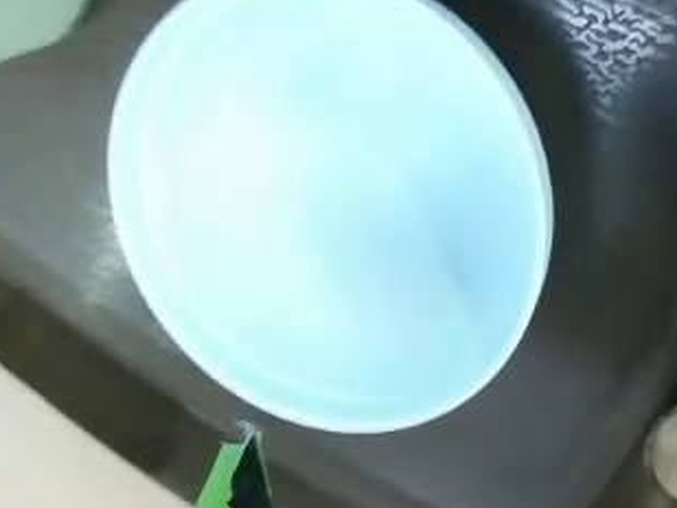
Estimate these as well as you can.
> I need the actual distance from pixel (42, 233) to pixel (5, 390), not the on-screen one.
I get 4.0 in.
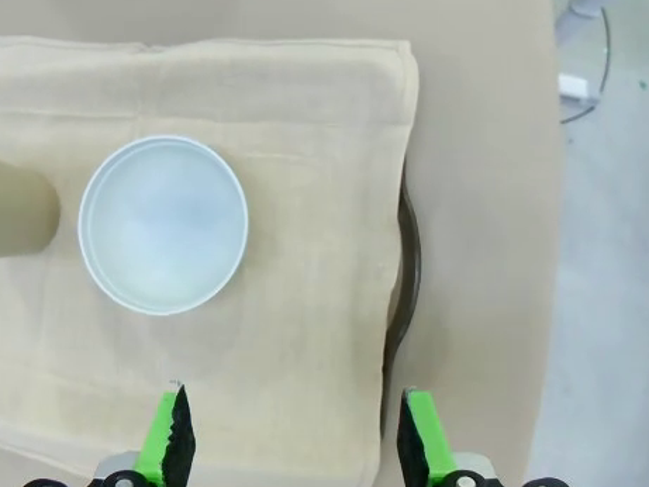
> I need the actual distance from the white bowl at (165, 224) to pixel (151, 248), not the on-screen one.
I get 0.8 in.
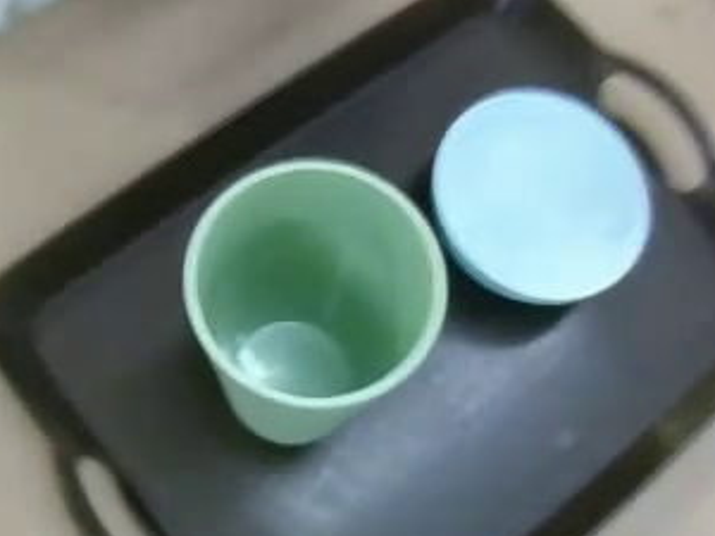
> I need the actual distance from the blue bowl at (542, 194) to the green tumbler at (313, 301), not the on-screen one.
I get 5.3 in.
